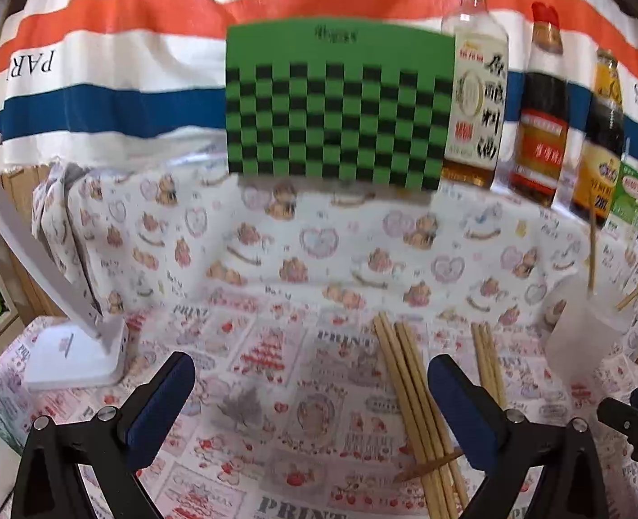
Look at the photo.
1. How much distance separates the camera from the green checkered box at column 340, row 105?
That's 178 millimeters.
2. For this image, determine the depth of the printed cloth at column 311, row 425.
Roughly 172 millimeters.
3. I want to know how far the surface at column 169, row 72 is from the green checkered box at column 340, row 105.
Best guess: 191 millimeters.
